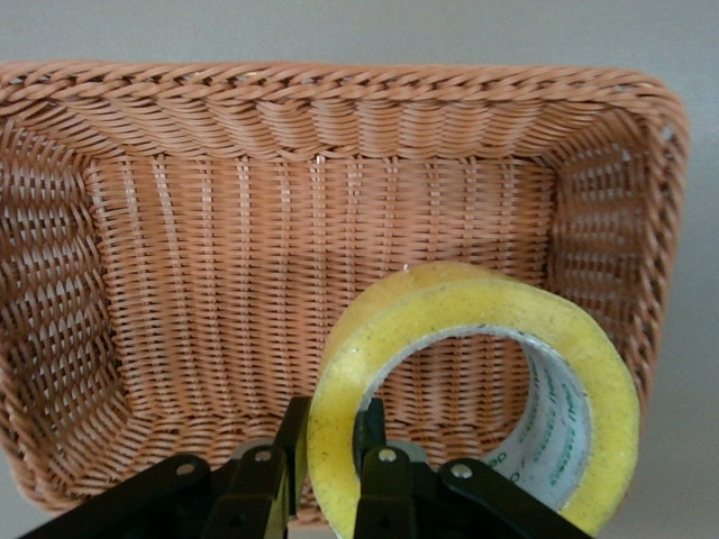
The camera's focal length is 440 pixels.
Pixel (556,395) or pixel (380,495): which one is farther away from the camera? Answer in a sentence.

That would be pixel (556,395).

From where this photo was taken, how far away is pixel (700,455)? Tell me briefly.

Estimated at 0.299 meters.

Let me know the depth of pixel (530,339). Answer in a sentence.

It's 0.140 meters away.

